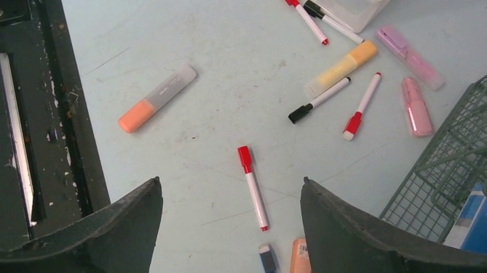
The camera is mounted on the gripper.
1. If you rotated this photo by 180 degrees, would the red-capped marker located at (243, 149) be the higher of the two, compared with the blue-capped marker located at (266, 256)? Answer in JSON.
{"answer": "no"}
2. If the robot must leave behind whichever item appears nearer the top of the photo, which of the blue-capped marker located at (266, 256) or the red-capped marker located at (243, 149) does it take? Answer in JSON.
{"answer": "the blue-capped marker"}
